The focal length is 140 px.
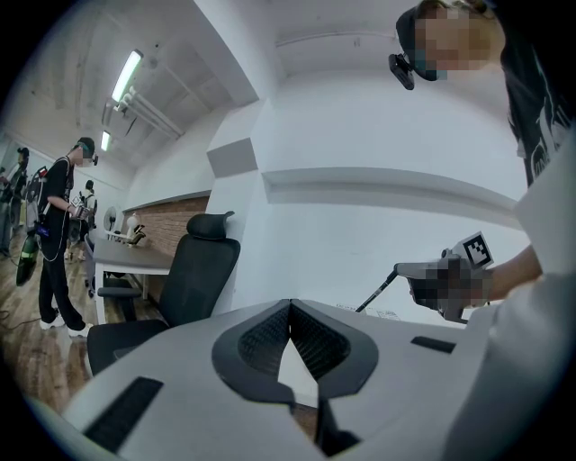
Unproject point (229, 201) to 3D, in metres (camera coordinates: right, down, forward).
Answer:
(-0.378, -0.189, 0.826)

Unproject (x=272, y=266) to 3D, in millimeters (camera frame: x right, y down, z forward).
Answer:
(-104, 226, 841)

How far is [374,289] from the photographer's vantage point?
2.050ft

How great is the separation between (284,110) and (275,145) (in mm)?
450

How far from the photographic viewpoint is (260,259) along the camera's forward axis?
0.874 meters

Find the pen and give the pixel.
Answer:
[375, 293]

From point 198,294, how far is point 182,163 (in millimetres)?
1753

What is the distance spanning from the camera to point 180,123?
1793 millimetres

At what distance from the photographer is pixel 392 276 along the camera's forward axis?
23.0 centimetres

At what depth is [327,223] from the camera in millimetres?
784

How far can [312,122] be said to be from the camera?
2.664 feet

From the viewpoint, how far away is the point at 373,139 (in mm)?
644

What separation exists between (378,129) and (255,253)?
43.92 inches

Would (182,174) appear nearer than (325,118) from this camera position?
No

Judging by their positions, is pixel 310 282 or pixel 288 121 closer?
pixel 310 282

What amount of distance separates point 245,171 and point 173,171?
4.840ft

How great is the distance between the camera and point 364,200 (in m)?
0.738
